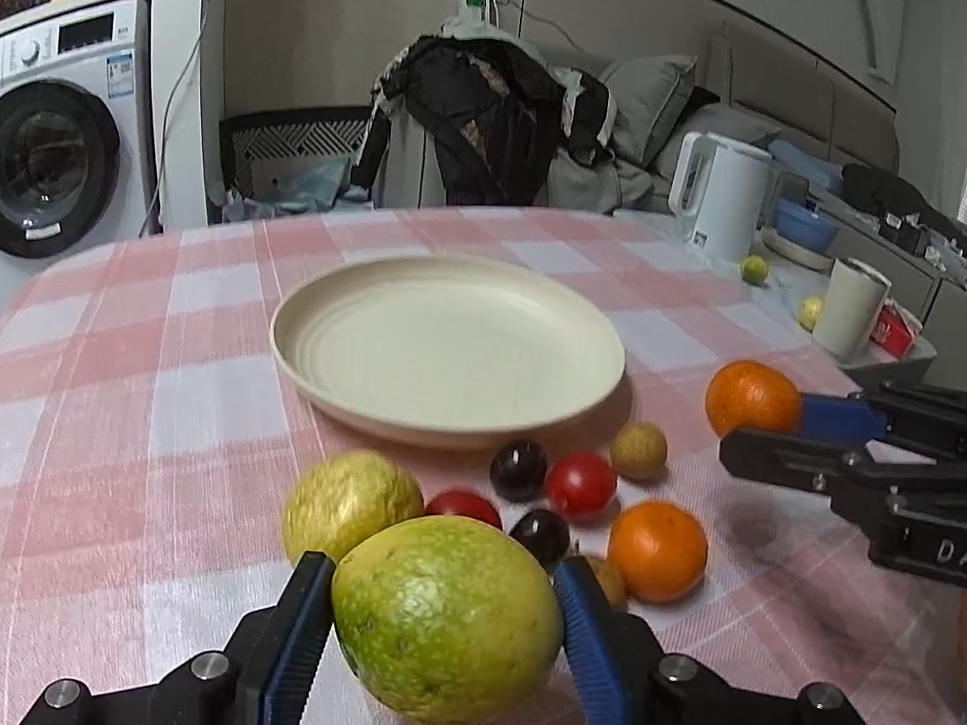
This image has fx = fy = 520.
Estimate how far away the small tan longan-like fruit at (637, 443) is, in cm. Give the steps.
Physical size ≈ 2.8 cm
Edges: (637, 422), (637, 482)
Size in pixels = 482 - 422 = 60 px
Distance = focal length * physical size / size in pixels = 520 * 2.8 / 60 = 24.3 cm
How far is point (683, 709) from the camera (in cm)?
6.5
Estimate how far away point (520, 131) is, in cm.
113.9
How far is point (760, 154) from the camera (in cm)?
79.6
